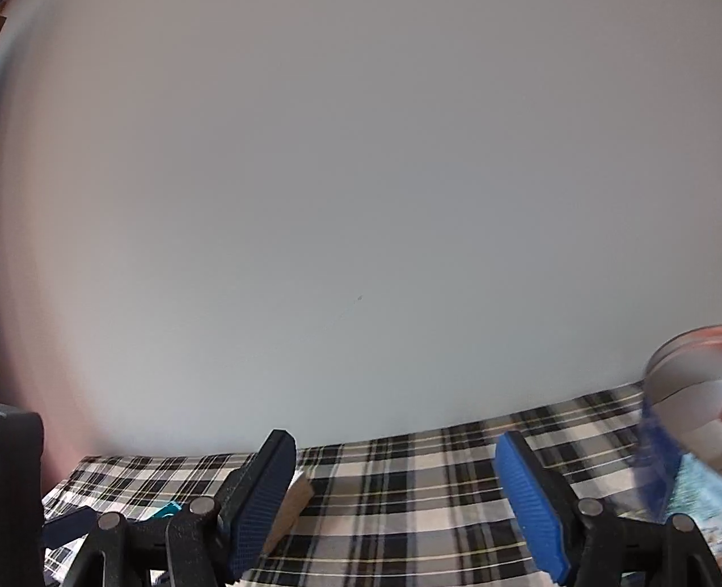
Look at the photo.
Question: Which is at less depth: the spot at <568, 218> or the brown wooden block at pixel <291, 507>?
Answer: The brown wooden block at pixel <291, 507> is closer.

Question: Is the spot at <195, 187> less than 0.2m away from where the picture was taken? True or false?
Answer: false

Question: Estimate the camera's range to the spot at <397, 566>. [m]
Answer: About 0.158m from the camera.

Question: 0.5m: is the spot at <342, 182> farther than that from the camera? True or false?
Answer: false

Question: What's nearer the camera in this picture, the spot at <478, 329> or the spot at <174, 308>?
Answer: That's the spot at <478, 329>.

